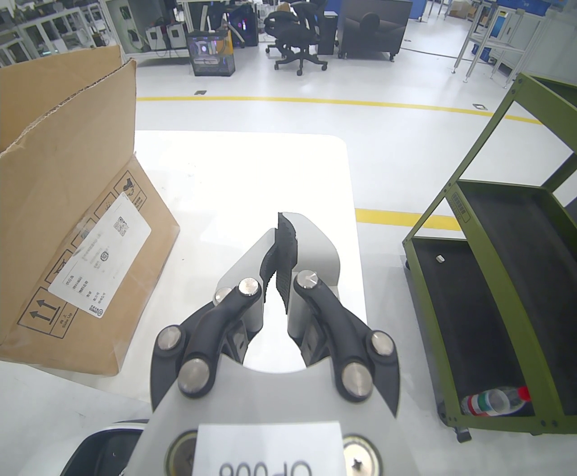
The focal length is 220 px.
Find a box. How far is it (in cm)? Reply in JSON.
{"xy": [79, 202], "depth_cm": 19.6}
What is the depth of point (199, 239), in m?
0.39
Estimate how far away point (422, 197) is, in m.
1.29
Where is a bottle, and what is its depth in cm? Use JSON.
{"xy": [497, 407], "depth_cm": 46.2}
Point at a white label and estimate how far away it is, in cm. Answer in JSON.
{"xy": [89, 281], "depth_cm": 22.3}
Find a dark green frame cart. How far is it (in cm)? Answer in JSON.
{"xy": [507, 303], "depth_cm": 47.0}
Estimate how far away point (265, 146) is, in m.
0.54
